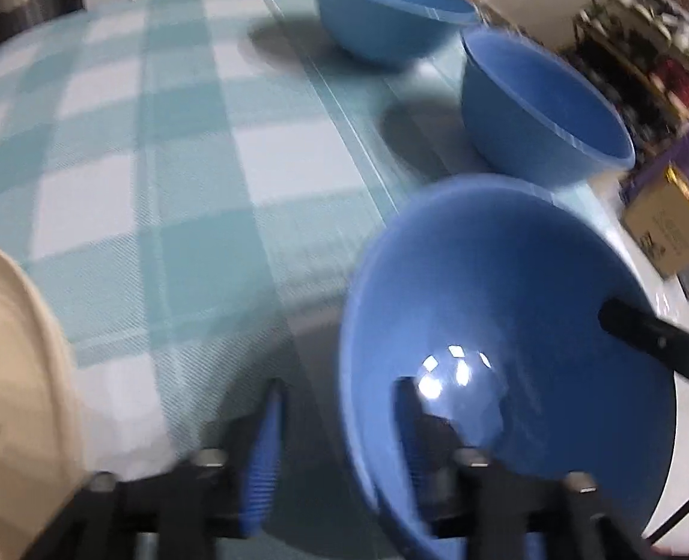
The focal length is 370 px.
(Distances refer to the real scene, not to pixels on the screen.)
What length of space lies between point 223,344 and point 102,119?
0.22 m

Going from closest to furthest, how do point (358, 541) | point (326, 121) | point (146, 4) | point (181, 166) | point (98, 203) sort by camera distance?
point (358, 541)
point (98, 203)
point (181, 166)
point (326, 121)
point (146, 4)

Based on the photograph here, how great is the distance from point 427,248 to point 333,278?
68 mm

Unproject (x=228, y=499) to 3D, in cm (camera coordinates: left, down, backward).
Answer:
(2.5, 4.7, -6.6)

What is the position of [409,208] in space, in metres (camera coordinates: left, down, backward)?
(-0.024, -0.027, -0.134)

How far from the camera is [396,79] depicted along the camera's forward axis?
1.073ft

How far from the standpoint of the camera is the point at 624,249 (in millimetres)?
297

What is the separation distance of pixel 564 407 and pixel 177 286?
0.23 m

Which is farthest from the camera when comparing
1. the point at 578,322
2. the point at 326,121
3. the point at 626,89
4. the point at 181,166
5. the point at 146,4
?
the point at 626,89

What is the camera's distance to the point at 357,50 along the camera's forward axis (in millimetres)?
299

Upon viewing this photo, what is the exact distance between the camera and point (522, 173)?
252 millimetres

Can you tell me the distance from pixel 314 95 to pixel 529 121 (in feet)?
0.58

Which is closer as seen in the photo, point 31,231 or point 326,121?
point 31,231

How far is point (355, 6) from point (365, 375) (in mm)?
286

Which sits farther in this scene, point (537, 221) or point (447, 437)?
point (537, 221)

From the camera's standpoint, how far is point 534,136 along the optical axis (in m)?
0.21

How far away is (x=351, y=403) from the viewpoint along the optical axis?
9.6cm

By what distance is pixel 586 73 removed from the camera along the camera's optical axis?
118.4 centimetres

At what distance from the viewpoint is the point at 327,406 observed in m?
0.18

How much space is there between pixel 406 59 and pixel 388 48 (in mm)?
24

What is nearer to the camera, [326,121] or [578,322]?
[578,322]

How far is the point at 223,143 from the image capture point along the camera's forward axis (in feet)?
0.79

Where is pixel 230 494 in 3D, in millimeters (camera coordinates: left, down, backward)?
(25, 46, -67)
